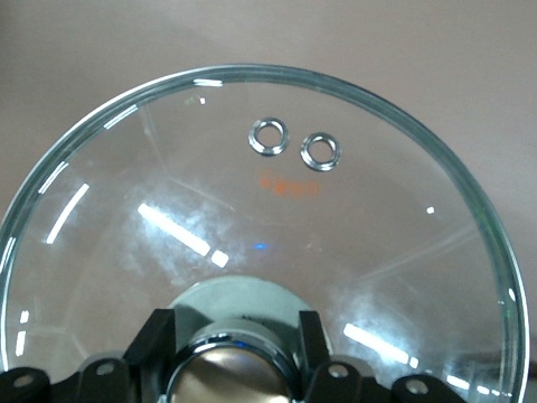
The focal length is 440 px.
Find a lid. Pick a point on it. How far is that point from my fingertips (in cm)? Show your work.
Where the fingertips would meet: pixel (234, 347), depth ≈ 16.4 cm
Lid: pixel (148, 223), depth ≈ 20.1 cm
Forward = object depth − fingertip depth = 20.1 − 16.4 = 3.7 cm
Right of the fingertips ≈ -4.2 cm
Down from the fingertips ≈ -4.4 cm
Total distance = √(forward² + right² + down²) = √(3.7² + (-4.2)² + (-4.4)²) = 7.1 cm
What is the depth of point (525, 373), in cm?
19.0
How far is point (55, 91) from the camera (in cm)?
45.7
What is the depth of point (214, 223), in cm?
20.4
